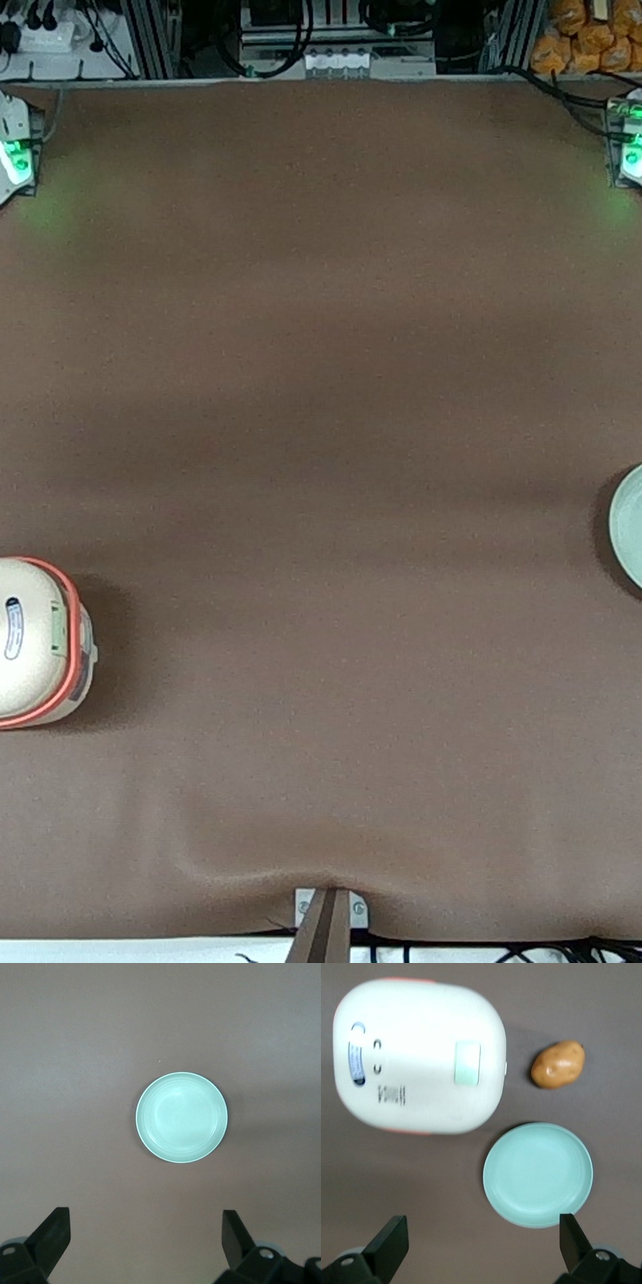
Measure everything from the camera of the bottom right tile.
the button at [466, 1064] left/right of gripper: left
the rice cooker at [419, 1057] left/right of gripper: left
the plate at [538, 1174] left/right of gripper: right
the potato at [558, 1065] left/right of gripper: right
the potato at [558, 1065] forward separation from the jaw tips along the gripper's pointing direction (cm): 26
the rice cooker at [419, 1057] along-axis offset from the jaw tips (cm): 12
